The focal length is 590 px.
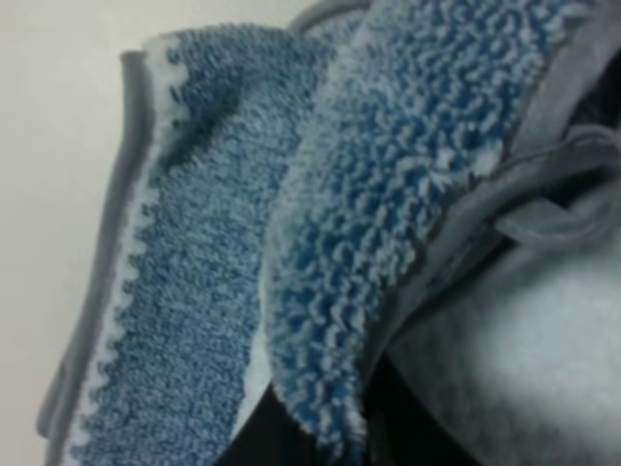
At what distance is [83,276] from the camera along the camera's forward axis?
0.211m

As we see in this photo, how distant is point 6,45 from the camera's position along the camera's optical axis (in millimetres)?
209

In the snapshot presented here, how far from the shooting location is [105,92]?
202 millimetres

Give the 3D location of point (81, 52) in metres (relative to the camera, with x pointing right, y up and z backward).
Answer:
(-0.079, 0.062, -0.202)

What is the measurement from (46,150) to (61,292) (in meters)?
0.050

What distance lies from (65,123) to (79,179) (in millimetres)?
20

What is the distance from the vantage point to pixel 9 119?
8.29 inches

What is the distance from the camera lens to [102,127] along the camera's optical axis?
0.204 meters

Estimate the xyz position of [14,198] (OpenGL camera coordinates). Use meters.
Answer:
(-0.107, 0.013, -0.212)

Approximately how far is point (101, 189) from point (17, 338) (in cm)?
6.4

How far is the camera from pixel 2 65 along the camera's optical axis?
0.210 meters

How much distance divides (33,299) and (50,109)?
6.8 cm

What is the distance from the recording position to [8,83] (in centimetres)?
21.0

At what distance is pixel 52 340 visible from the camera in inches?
8.45

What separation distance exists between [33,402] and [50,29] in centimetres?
13.3

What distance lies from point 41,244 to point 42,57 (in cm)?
6.5

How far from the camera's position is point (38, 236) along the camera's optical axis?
211 millimetres

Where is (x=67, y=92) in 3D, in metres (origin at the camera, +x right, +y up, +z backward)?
(-0.085, 0.049, -0.205)
